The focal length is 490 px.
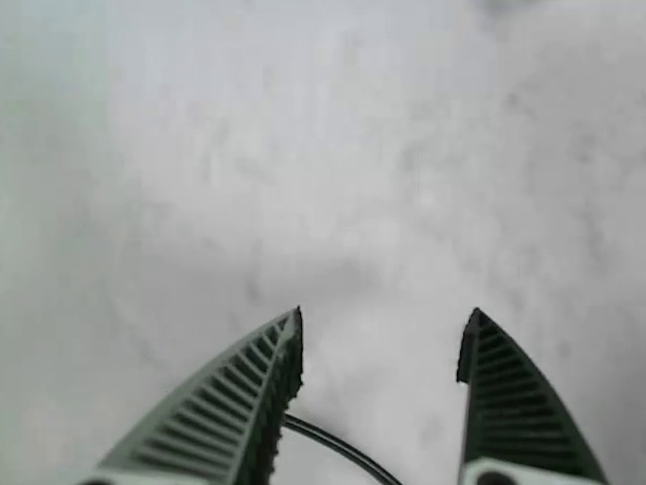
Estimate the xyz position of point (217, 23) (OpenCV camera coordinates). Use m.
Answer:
(-0.035, -0.072, 0.160)

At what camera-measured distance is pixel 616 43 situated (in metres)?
0.162

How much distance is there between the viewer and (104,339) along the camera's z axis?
0.508 feet

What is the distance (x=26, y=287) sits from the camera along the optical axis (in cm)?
15.6

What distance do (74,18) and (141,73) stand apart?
0.096ft

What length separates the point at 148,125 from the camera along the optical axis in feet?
0.521

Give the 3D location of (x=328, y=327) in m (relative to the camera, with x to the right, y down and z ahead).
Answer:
(0.002, 0.027, 0.154)

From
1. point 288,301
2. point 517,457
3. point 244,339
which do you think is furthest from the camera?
point 288,301

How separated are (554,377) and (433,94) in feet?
0.321

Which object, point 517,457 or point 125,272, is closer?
point 517,457

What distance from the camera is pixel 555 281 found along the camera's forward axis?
0.512ft

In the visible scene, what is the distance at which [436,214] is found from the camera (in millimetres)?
158

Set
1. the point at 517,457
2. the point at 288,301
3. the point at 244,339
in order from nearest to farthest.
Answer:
1. the point at 517,457
2. the point at 244,339
3. the point at 288,301

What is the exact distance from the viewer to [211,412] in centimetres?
9.3

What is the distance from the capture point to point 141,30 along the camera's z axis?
0.526 ft

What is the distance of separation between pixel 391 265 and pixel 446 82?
0.063 m

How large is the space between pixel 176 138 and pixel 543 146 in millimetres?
119

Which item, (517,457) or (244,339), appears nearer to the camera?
(517,457)

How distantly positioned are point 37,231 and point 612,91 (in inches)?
7.57

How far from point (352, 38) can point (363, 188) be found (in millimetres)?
50

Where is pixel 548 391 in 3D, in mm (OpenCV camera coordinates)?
(44, 29, 96)

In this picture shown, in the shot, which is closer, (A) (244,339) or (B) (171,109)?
(A) (244,339)

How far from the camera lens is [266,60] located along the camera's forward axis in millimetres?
160
